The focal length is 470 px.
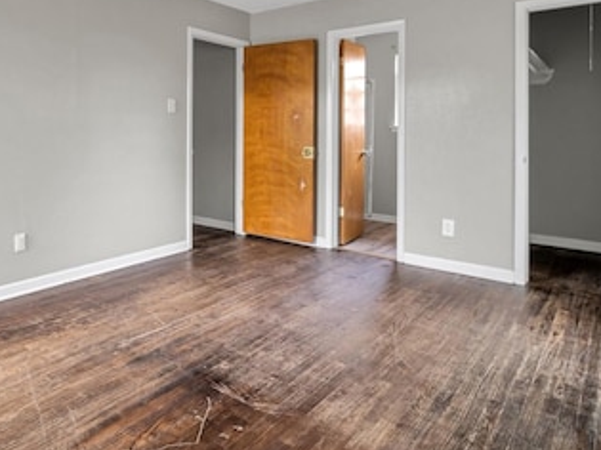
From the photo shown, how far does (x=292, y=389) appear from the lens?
7.68 ft

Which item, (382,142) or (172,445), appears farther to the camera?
(382,142)

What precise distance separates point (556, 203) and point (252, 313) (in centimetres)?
386

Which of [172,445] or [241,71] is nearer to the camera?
[172,445]

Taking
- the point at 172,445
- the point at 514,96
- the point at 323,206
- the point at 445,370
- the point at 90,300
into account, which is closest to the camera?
the point at 172,445

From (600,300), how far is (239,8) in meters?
4.13

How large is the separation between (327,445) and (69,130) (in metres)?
2.84

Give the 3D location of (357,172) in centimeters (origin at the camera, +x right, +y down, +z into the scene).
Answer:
(58, -62, 544)

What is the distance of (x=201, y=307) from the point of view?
10.7 feet

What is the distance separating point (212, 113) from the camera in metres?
5.62

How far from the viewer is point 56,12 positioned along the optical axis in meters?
3.15

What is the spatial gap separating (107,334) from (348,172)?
10.3 feet

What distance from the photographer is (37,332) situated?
2693 millimetres

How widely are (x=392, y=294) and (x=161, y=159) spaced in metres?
2.32

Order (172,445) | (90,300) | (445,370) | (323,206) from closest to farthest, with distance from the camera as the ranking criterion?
(172,445) < (445,370) < (90,300) < (323,206)

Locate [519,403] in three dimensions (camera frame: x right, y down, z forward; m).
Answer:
(0.92, 0.76, 2.40)

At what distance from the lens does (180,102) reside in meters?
4.40

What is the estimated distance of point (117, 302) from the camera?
128 inches

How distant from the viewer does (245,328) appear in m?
2.97

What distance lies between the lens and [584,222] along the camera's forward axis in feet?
17.8

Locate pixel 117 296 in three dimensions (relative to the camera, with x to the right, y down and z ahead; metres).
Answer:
(-1.35, 0.51, 3.35)

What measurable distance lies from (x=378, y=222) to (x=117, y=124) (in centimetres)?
383

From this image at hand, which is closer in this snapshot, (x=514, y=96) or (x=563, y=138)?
(x=514, y=96)
